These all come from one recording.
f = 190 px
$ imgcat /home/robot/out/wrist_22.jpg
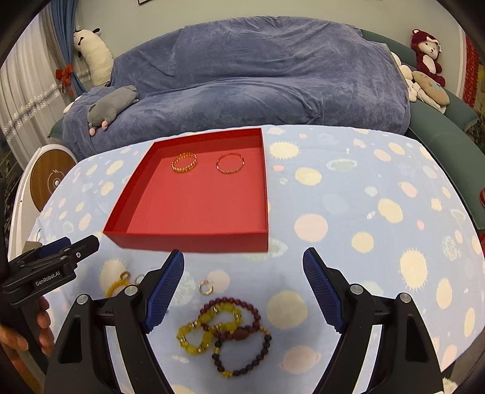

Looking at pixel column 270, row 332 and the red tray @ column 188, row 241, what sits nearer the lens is pixel column 270, row 332.
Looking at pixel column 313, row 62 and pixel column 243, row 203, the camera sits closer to pixel column 243, row 203.
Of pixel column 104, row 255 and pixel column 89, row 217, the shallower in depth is pixel column 104, row 255.
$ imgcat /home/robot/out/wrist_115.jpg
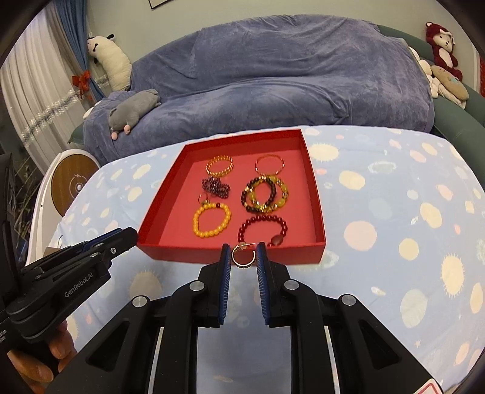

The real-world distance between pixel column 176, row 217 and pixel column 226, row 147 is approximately 17 cm.
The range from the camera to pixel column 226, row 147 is 37 cm.
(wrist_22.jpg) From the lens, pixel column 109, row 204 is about 33 cm away.
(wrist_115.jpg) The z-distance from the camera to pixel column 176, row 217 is 31 cm.
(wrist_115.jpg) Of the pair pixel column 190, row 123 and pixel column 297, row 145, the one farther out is pixel column 190, row 123.
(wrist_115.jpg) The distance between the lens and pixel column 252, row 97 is 79 cm.
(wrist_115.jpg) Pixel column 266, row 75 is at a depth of 96 cm.
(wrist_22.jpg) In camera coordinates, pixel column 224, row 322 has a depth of 18 cm.
